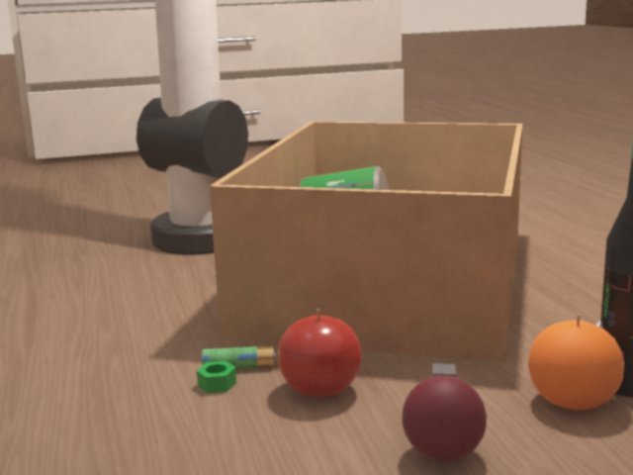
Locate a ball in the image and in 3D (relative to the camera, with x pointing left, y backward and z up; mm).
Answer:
[444,418], at (-97, -642, -136)

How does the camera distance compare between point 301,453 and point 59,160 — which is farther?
point 59,160

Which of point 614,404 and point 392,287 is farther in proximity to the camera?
point 392,287

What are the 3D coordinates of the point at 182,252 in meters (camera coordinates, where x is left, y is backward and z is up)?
(0.189, -1.200, -0.022)

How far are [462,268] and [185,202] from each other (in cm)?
51.2

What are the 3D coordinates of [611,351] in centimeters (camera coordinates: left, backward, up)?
(-25.0, -71.9, -9.7)

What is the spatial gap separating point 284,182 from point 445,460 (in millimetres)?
521

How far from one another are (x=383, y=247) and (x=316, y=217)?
7.3 centimetres

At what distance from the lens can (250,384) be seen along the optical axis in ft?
2.669

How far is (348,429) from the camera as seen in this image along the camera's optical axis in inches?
28.60

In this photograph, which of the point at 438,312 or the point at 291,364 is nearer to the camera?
the point at 291,364

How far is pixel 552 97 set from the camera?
256.9 centimetres

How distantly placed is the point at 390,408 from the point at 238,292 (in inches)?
8.68

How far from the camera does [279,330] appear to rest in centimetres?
89.5

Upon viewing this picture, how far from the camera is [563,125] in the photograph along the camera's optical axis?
2.109 metres

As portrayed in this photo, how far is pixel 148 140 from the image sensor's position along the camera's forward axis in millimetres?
1194

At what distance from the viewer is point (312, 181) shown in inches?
44.00

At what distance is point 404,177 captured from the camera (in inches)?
47.97
